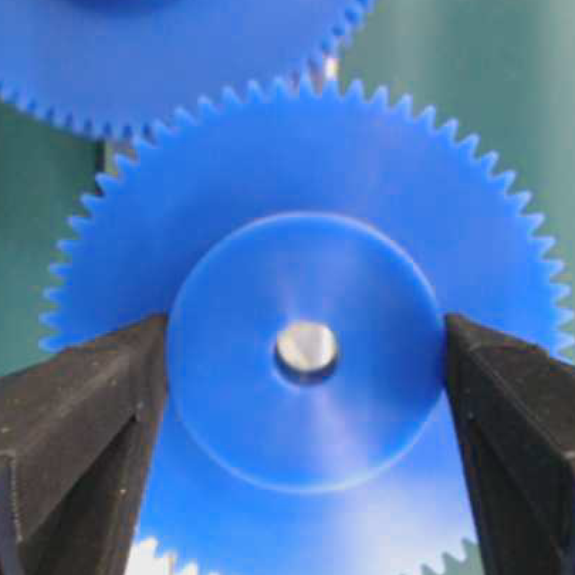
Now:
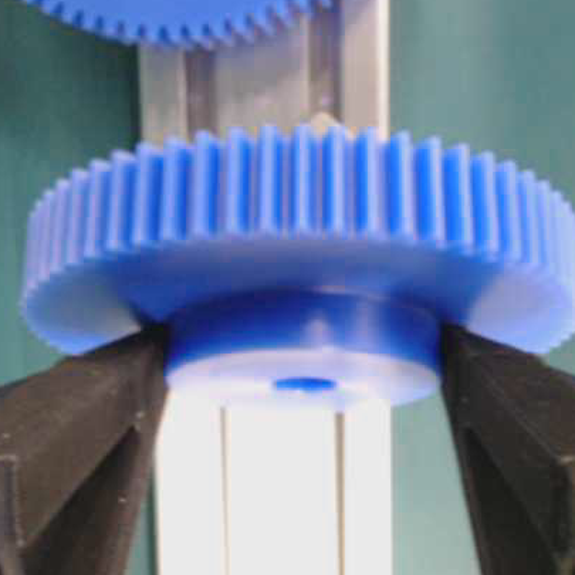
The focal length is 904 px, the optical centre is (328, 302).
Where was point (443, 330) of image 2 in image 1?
moved
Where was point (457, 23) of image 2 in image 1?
hidden
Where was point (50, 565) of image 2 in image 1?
on the gripper
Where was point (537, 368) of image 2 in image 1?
on the gripper
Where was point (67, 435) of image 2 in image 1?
on the gripper
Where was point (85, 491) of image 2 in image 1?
on the gripper
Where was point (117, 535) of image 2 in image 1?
on the gripper
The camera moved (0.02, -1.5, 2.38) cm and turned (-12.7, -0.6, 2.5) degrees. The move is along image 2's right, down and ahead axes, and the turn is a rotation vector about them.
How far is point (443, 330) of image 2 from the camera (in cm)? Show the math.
In image 1: it moved, so can't triangulate
Depth by eye ≈ 15.1 cm
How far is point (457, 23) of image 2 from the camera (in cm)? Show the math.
In image 1: hidden, so can't triangulate
Depth by eye ≈ 20.5 cm
